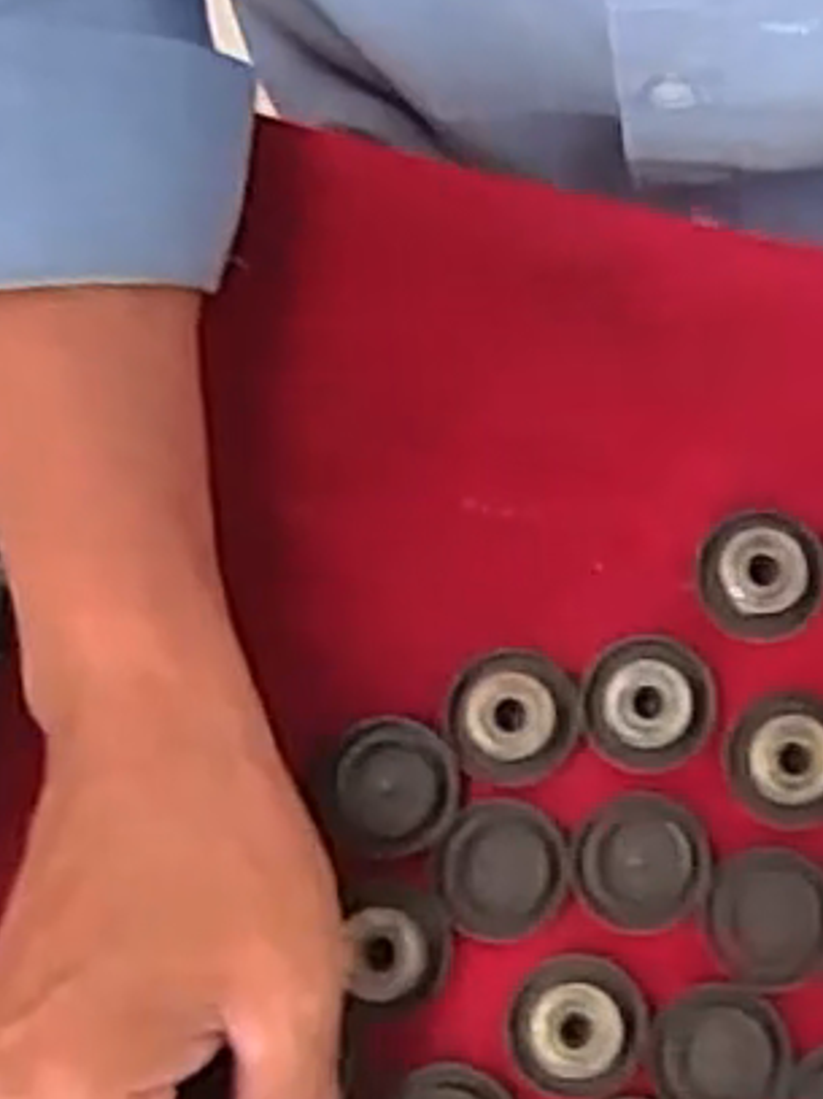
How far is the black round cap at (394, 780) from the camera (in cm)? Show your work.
Opposite edges: (394, 717), (394, 859)
True size ~ 3.5 cm
Size in the image = 859 - 717 = 142 px
Focal length ~ 1650 px
Distance from the camera = focal length * true size / size in the image = 1650 * 3.5 / 142 = 40.7 cm
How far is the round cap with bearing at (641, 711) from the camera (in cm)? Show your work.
Opposite edges: (649, 636), (649, 771)
True size ~ 3.3 cm
Size in the image = 771 - 636 = 135 px
Distance from the camera = focal length * true size / size in the image = 1650 * 3.3 / 135 = 40.3 cm
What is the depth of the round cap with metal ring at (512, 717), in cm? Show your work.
Opposite edges: (512, 651), (512, 785)
True size ~ 3.3 cm
Size in the image = 785 - 651 = 134 px
Distance from the camera = focal length * true size / size in the image = 1650 * 3.3 / 134 = 40.6 cm
